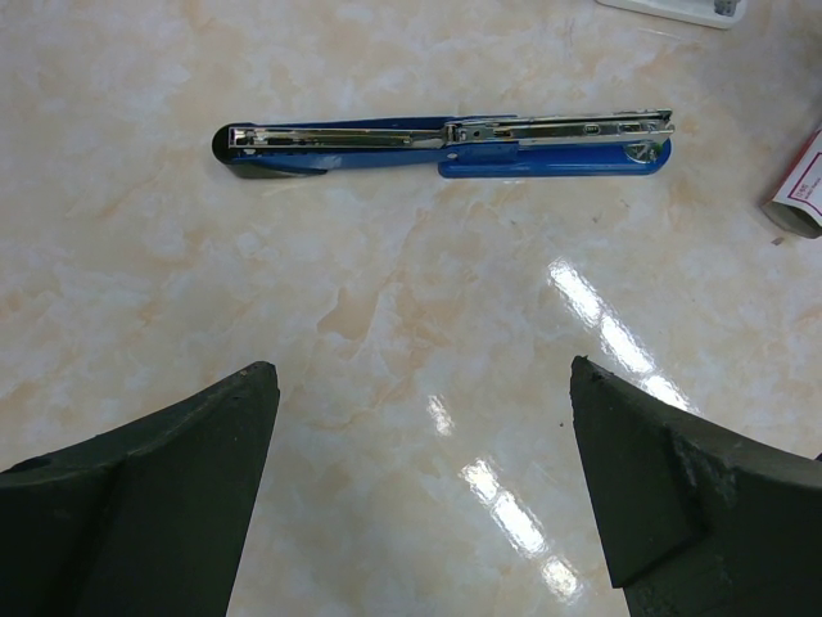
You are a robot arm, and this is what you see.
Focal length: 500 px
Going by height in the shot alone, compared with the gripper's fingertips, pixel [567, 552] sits lower.
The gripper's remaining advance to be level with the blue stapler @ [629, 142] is 20.2 centimeters.
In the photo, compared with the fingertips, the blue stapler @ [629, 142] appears higher.
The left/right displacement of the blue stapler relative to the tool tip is 13.1 centimeters right.
